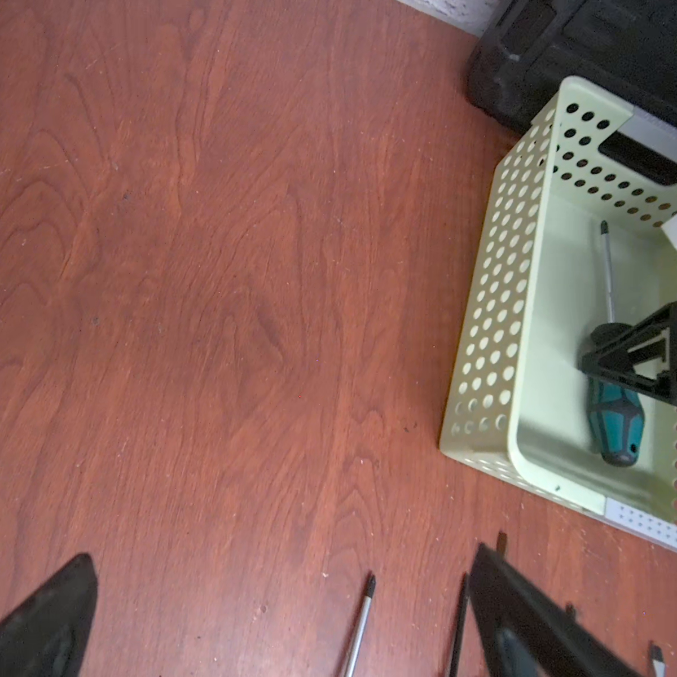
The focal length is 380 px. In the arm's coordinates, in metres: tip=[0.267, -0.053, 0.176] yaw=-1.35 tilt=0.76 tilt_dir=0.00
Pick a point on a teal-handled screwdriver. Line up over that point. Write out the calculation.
Teal-handled screwdriver: pixel (616, 414)
Where the gripper would land: (231, 501)
Error right in the picture ≈ 0.293 m
Error up in the picture ≈ 0.054 m
Picture right, in the arm's axes = (cos(yaw), sin(yaw)) = (cos(-1.35), sin(-1.35)) = (0.219, -0.976)
Picture up, in the arm's axes = (-sin(yaw), cos(yaw)) = (0.976, 0.219)
Move = error right * picture right + error up * picture up = 0.293 * (0.219, -0.976) + 0.054 * (0.976, 0.219) = (0.117, -0.274) m
Goal = tip + move = (0.267, -0.053) + (0.117, -0.274) = (0.384, -0.327) m
Length of the move = sqrt(0.117^2 + (-0.274)^2) = 0.298 m
Lined up already (within 0.02 m)? 0.298 >= 0.02, so no
